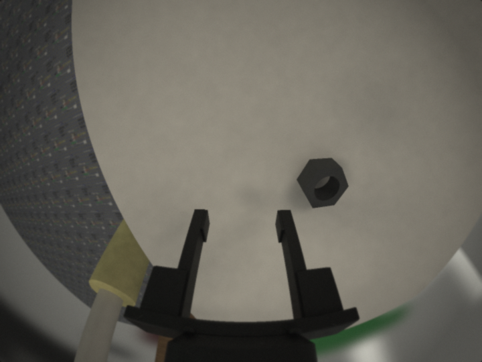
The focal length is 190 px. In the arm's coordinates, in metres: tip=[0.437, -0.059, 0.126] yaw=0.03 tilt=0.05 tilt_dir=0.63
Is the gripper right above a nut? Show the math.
Nut: at (329, 188)
Spot straight below the gripper: (241, 188)
Gap right in the picture ≈ 0.068 m
Gap up in the picture ≈ 0.003 m
Picture right, in the arm's axes = (cos(yaw), sin(yaw)) = (cos(0.03), sin(0.03)) = (1.000, 0.030)
Picture up, in the arm's axes = (-sin(yaw), cos(yaw)) = (-0.030, 1.000)
Move = gap right × picture right + gap up × picture up = 0.068 × (1.000, 0.030) + 0.003 × (-0.030, 1.000) = (0.068, 0.005) m
Target = tip + move = (0.437, -0.059) + (0.068, 0.005) = (0.505, -0.054) m
Length of the move = √(0.068² + 0.005²) = 0.068 m
Lined up (within 0.02 m)? 0.068 ≥ 0.02, so no
